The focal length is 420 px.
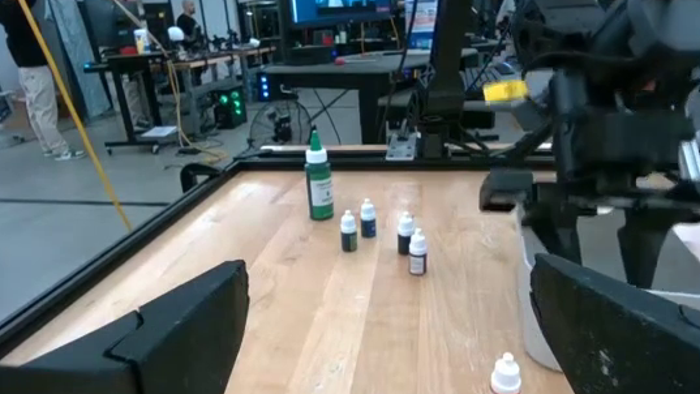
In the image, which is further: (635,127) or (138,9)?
(138,9)

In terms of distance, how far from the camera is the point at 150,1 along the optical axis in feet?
14.57

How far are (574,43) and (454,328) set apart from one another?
251 mm

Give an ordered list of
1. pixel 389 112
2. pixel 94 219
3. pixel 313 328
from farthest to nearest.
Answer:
pixel 94 219
pixel 389 112
pixel 313 328

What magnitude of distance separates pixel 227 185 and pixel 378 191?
0.883ft

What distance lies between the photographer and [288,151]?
855 millimetres

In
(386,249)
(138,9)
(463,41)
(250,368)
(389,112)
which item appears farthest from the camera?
(138,9)

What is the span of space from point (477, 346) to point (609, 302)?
287 millimetres

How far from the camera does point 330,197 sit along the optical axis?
575 millimetres

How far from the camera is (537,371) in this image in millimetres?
312

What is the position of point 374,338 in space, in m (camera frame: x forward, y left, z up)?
(0.357, -0.021, -0.120)

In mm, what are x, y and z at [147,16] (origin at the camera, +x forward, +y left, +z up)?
(4031, 1957, 1749)

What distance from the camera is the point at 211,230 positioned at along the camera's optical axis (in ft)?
1.89

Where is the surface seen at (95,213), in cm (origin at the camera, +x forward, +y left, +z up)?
(287.7, 175.0, -11.3)

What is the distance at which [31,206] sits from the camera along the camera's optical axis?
3094 mm

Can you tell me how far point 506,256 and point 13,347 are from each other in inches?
19.15

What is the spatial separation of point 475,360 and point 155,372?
308 millimetres

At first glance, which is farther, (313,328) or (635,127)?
(313,328)

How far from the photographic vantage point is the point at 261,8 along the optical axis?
4.57m

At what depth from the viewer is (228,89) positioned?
4498 mm

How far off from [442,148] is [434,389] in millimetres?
523

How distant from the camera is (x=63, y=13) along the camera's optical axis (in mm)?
4786

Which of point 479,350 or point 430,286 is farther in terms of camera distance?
point 430,286
